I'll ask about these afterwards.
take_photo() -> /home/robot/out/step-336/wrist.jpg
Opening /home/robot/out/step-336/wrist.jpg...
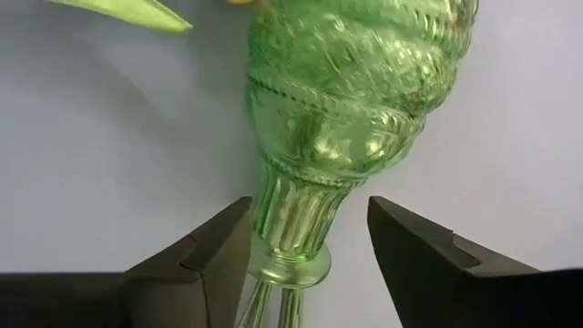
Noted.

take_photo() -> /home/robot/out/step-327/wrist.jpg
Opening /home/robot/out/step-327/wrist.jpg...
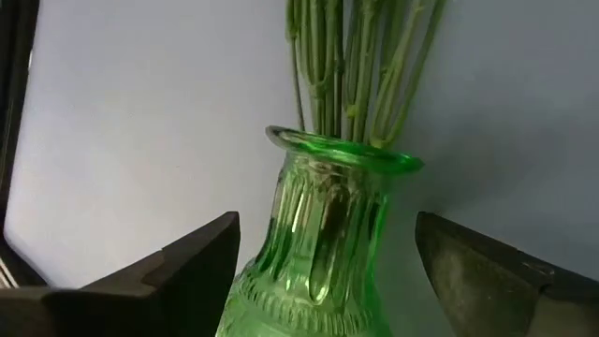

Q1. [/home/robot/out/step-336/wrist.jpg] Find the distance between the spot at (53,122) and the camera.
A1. 13.3cm.

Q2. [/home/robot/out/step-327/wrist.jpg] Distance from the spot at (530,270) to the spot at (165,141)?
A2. 16.4cm.

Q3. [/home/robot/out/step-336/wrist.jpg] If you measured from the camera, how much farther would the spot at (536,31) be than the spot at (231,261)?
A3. 7.6cm.

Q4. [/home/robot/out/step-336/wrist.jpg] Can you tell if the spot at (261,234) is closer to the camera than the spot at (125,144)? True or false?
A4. True.

